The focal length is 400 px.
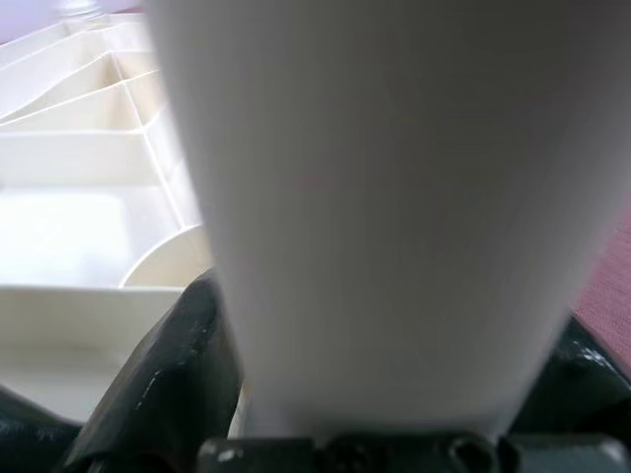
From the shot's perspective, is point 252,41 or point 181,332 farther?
point 181,332

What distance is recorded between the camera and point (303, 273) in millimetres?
59

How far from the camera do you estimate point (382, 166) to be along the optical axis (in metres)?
0.049

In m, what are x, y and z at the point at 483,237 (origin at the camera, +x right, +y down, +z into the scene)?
(0.022, 0.001, 0.053)

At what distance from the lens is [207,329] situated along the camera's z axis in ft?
0.219

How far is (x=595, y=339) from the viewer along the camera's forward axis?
2.68 inches

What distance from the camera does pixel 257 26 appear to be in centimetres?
4.5

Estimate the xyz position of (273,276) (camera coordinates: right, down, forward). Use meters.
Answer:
(-0.006, 0.007, 0.061)

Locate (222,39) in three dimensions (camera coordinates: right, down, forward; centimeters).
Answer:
(-1.1, -2.3, 4.8)

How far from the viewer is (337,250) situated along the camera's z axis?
0.183ft

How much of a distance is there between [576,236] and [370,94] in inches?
1.60

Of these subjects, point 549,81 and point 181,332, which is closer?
point 549,81

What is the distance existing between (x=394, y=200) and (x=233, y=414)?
0.051 metres

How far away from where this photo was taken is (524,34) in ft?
0.132

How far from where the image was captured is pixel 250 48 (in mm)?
47

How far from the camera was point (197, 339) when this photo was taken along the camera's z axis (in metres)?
0.065

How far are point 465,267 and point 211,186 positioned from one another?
3.9 centimetres
